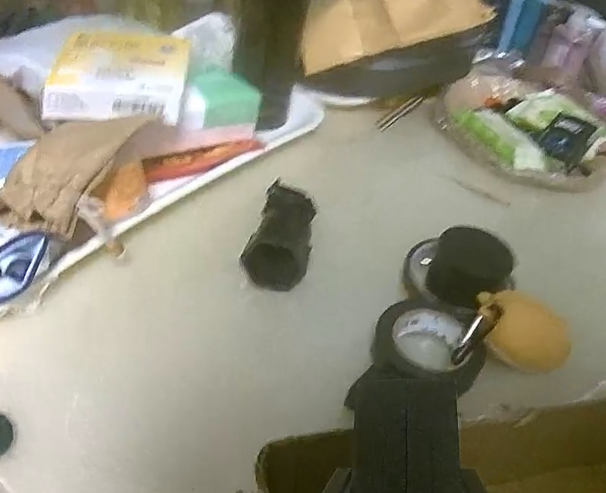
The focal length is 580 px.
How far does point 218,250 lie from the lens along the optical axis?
0.428m

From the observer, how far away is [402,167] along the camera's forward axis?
1.827 ft

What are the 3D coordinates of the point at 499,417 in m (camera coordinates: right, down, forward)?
(0.090, 0.078, 0.245)

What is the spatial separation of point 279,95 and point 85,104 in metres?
0.205

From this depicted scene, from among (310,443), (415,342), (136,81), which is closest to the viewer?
(310,443)

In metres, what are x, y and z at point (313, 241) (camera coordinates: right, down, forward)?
(0.008, -0.004, 0.450)

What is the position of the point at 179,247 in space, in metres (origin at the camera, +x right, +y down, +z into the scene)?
(-0.093, -0.001, 0.426)

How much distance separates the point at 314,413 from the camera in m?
0.326

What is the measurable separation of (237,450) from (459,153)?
0.415m

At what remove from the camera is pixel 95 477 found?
0.278 meters

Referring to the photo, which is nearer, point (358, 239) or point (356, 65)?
point (358, 239)

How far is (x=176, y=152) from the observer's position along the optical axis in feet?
1.654

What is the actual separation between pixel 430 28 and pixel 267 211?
0.290 m

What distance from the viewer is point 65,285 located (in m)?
0.384

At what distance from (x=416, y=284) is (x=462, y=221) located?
0.120m

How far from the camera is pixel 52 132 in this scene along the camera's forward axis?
15.69 inches

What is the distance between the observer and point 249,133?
1.717 feet

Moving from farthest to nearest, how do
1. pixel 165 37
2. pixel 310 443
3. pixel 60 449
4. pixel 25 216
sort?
pixel 165 37
pixel 25 216
pixel 60 449
pixel 310 443

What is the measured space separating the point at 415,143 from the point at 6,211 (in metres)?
0.411

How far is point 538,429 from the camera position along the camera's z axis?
10.09 inches

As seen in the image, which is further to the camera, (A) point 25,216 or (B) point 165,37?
(B) point 165,37

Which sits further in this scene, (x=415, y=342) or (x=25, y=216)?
(x=415, y=342)

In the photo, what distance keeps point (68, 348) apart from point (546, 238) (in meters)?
0.411
